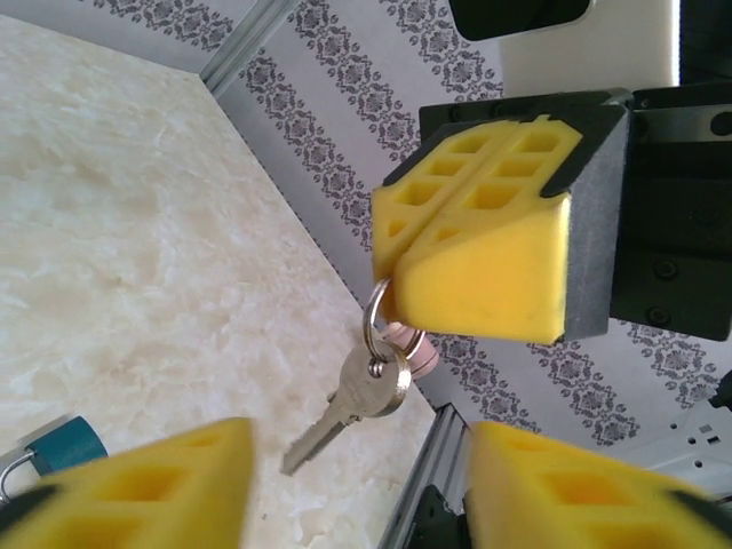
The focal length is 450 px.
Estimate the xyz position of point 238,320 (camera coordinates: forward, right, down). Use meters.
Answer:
(0.501, -0.134, 0.047)

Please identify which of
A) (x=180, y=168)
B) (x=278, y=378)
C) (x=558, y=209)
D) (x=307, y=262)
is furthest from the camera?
(x=307, y=262)

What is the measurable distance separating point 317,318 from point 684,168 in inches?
20.89

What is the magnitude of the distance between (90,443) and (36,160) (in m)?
0.276

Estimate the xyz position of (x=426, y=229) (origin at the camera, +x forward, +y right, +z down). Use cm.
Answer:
(9.9, 1.5, -1.1)

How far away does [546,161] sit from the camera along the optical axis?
102mm

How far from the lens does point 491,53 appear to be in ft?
2.177

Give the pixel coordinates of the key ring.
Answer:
(371, 320)

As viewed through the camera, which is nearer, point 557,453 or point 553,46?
point 557,453

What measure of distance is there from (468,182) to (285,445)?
1.317 ft

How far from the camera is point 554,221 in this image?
9.1 centimetres

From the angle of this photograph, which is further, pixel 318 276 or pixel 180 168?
pixel 318 276

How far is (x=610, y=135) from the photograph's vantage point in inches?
4.02

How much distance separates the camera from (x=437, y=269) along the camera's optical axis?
9.2cm

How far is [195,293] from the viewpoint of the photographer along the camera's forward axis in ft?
1.551

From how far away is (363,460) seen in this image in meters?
0.526

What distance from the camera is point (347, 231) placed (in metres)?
0.803

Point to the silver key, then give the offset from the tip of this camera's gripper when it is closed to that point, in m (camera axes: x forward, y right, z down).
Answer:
[343,412], offset (0.008, -0.004, -0.004)

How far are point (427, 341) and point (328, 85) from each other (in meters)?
0.462
